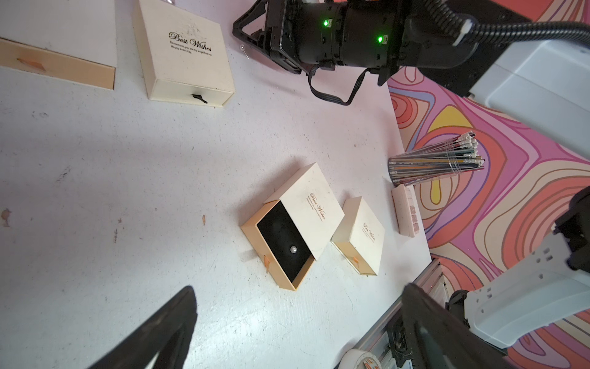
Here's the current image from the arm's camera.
Looking down the gripper's axis, the fingertips are behind the jewelry box at (303,198) by one hundred seventy millimetres.
Looking down the gripper's axis, the fingertips are behind the drawer at (253,228) by one hundred eighteen millimetres.
To be in line with the jewelry box at (303,198), the fingertips should slide nine millimetres right.
The lateral offset of the drawer at (253,228) from the gripper fingertips is forty-seven millimetres left.
